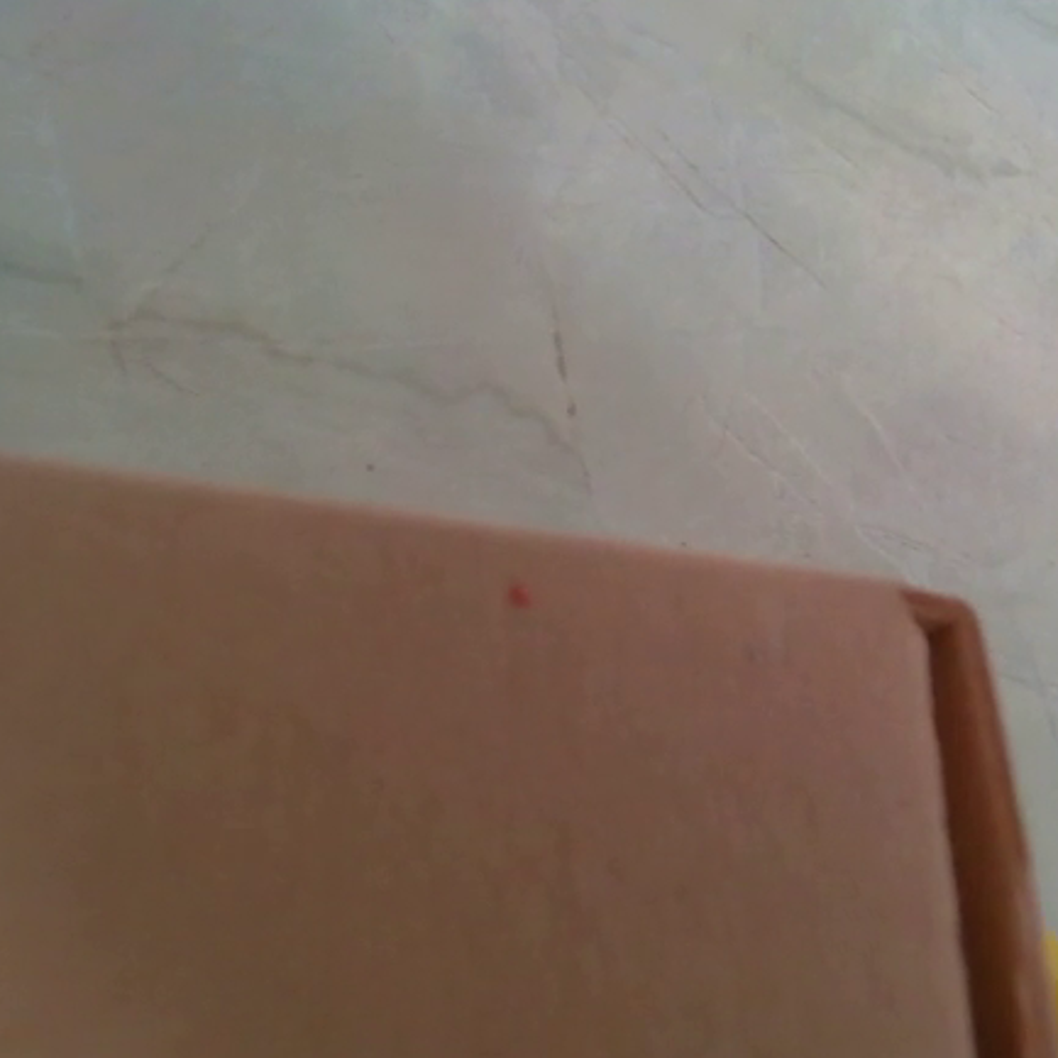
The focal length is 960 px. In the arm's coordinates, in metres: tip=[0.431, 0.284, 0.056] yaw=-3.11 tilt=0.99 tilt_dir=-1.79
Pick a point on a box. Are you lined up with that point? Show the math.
Box: at (309, 817)
Going straight down, the gripper lands at: (668, 915)
Offset right in the picture ≈ -0.035 m
Offset up in the picture ≈ 0.000 m
Picture right, in the arm's axes = (cos(yaw), sin(yaw)) = (cos(-3.11), sin(-3.11)) = (-1.000, -0.032)
Picture up, in the arm's axes = (-sin(yaw), cos(yaw)) = (0.032, -1.000)
Move = offset right · picture right + offset up · picture up = -0.035 · (-1.000, -0.032) + 0.000 · (0.032, -1.000) = (0.035, 0.001) m
New position = tip + move = (0.431, 0.284) + (0.035, 0.001) = (0.466, 0.285) m
Distance to move = √(0.035² + 0.001²) = 0.035 m
Lined up (within 0.02 m)? 0.035 ≥ 0.02, so no
